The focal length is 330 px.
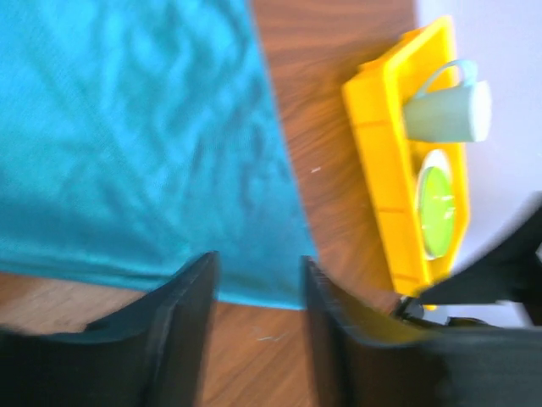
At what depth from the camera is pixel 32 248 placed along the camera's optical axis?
0.170m

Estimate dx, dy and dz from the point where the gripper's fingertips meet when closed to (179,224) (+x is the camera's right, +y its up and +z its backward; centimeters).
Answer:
(-6.1, 1.2, -8.7)

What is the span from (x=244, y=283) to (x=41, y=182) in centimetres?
16.6

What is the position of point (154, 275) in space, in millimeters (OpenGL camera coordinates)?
(-82, -47, -220)

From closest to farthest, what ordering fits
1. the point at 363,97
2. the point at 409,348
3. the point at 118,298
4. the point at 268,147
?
the point at 409,348, the point at 118,298, the point at 268,147, the point at 363,97

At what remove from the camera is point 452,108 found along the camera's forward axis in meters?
0.452

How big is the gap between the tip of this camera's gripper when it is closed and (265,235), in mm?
153

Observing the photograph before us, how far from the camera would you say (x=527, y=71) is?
540 mm

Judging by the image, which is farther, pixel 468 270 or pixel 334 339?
pixel 468 270

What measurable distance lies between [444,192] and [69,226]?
56.4 cm

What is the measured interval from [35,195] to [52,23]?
0.092m

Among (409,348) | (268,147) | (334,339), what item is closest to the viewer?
(409,348)

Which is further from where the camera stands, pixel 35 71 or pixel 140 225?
pixel 140 225

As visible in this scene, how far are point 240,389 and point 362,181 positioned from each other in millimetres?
284

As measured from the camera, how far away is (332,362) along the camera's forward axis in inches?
2.66

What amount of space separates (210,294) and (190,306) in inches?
1.23

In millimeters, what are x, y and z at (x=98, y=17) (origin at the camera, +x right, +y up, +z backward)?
(-103, 110, -189)

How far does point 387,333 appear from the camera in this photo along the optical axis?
0.066 meters

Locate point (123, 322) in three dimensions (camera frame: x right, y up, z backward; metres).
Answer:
(-0.034, -0.026, -0.073)

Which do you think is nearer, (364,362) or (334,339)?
(364,362)

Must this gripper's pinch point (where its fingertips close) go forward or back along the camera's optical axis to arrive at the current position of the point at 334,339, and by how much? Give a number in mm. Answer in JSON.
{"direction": "back", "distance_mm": 80}

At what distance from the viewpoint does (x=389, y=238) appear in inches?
18.54

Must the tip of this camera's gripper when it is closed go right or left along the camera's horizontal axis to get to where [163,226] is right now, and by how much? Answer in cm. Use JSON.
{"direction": "left", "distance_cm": 6.9}

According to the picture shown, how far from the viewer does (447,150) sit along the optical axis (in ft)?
1.872

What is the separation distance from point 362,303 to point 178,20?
0.741ft

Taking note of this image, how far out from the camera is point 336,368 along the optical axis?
0.063 meters

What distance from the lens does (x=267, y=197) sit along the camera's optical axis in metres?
0.301
